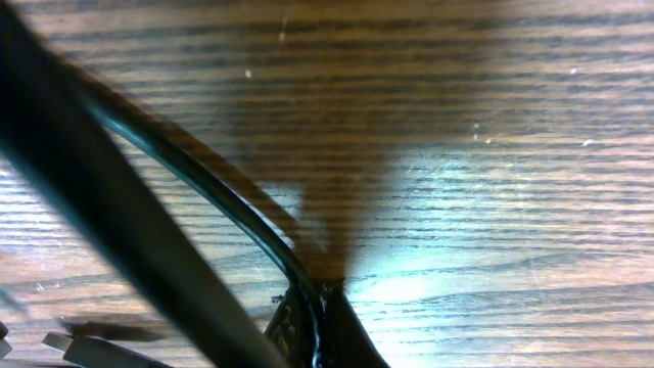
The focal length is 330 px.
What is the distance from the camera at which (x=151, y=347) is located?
4.98 inches

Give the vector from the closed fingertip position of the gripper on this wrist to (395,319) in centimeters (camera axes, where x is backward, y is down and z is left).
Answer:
(-0.5, 0.7, -2.2)

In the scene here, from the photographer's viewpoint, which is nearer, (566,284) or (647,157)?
(647,157)

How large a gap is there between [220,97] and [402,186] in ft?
0.134

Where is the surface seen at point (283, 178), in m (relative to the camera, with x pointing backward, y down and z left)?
(-0.072, -0.001, 0.009)

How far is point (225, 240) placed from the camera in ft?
0.281

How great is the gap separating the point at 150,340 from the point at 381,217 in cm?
10.5

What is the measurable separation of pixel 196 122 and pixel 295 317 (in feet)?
0.150

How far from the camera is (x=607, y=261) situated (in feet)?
0.259

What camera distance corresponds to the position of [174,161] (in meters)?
0.070

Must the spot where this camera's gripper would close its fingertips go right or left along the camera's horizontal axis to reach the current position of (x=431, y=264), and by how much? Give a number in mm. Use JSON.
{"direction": "right", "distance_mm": 28}

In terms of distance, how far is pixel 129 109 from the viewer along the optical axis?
0.065 m

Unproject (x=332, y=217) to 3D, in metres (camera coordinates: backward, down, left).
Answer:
(-0.078, 0.008, -0.002)

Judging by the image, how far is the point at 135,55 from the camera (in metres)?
0.059

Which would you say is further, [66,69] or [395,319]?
[395,319]

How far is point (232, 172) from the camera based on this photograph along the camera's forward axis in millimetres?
72

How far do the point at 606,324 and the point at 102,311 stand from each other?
158 mm

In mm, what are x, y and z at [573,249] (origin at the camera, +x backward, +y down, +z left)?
(-78, 16, -59)

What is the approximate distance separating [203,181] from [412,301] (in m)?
0.065

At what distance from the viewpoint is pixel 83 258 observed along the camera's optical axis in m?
0.096

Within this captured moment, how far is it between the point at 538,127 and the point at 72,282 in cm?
13.4

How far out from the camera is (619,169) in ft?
0.210

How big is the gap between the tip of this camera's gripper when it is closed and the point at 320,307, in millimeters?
12

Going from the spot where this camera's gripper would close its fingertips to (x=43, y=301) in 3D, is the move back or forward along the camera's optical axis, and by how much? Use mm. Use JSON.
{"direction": "forward", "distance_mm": 18}
